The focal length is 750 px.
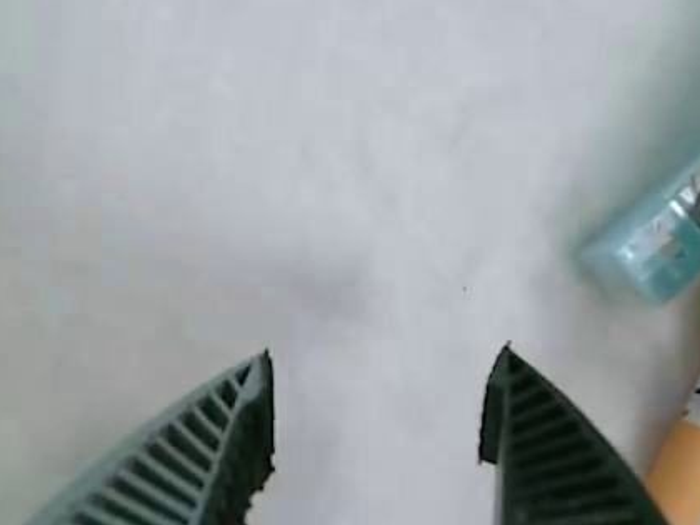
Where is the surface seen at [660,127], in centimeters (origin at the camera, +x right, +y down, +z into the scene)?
(7.4, -3.2, 18.3)

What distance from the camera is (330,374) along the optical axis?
174 mm

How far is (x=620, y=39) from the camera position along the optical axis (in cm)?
18.6

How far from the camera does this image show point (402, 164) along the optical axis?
181mm

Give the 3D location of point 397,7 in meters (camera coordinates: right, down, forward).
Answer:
(0.012, -0.063, 0.187)

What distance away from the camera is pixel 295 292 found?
17.7cm

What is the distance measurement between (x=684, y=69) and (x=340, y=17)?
0.084 m

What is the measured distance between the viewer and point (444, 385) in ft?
0.575

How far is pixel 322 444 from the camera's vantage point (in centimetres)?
17.3

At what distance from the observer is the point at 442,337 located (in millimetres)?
177

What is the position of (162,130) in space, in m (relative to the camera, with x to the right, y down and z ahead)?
(-0.045, -0.032, 0.179)

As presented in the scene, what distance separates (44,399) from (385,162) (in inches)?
3.83

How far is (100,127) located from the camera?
0.178 metres

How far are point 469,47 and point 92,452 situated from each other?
5.18 inches

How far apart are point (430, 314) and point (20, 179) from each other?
0.102 metres

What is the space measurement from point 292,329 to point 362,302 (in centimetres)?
1.8

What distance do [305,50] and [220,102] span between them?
0.025 m

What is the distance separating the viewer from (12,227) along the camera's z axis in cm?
17.4
